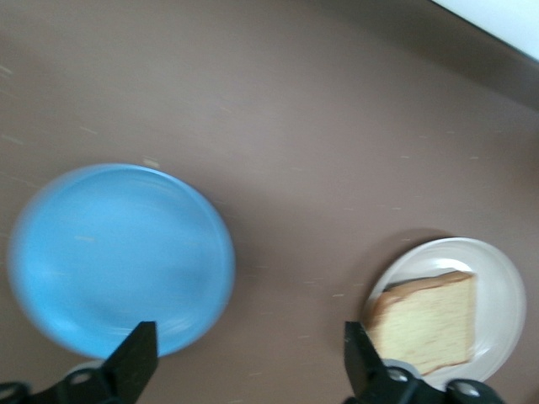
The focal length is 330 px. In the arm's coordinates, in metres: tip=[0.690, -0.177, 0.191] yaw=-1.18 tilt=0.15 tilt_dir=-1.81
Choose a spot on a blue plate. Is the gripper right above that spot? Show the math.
Blue plate: at (119, 257)
Spot straight below the gripper: (240, 231)
Gap right in the picture: about -0.125 m
Gap up in the picture: about -0.018 m
Picture right, in the arm's axes = (cos(yaw), sin(yaw)) = (cos(-1.18), sin(-1.18)) = (0.381, -0.925)
Picture up, in the arm's axes = (-sin(yaw), cos(yaw)) = (0.925, 0.381)
Move = gap right * picture right + gap up * picture up = -0.125 * (0.381, -0.925) + (-0.018) * (0.925, 0.381) = (-0.064, 0.109) m
New position = tip + move = (0.690, -0.177) + (-0.064, 0.109) = (0.626, -0.068) m
Distance to move = sqrt((-0.064)^2 + 0.109^2) = 0.126 m
Lined up (within 0.02 m)? 0.126 >= 0.02, so no
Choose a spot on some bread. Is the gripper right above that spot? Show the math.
Bread: at (425, 320)
Spot straight below the gripper: (240, 231)
Gap right in the picture: about 0.203 m
Gap up in the picture: about -0.104 m
Picture right, in the arm's axes = (cos(yaw), sin(yaw)) = (cos(-1.18), sin(-1.18)) = (0.381, -0.925)
Picture up, in the arm's axes = (-sin(yaw), cos(yaw)) = (0.925, 0.381)
Move = gap right * picture right + gap up * picture up = 0.203 * (0.381, -0.925) + (-0.104) * (0.925, 0.381) = (-0.019, -0.227) m
New position = tip + move = (0.690, -0.177) + (-0.019, -0.227) = (0.671, -0.404) m
Distance to move = sqrt((-0.019)^2 + (-0.227)^2) = 0.228 m
Lined up (within 0.02 m)? 0.228 >= 0.02, so no
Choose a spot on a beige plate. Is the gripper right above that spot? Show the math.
Beige plate: at (501, 295)
Spot straight below the gripper: (240, 231)
Gap right in the picture: about 0.320 m
Gap up in the picture: about -0.096 m
Picture right, in the arm's axes = (cos(yaw), sin(yaw)) = (cos(-1.18), sin(-1.18)) = (0.381, -0.925)
Picture up, in the arm's axes = (-sin(yaw), cos(yaw)) = (0.925, 0.381)
Move = gap right * picture right + gap up * picture up = 0.320 * (0.381, -0.925) + (-0.096) * (0.925, 0.381) = (0.033, -0.333) m
New position = tip + move = (0.690, -0.177) + (0.033, -0.333) = (0.723, -0.510) m
Distance to move = sqrt(0.033^2 + (-0.333)^2) = 0.335 m
Lined up (within 0.02 m)? 0.335 >= 0.02, so no
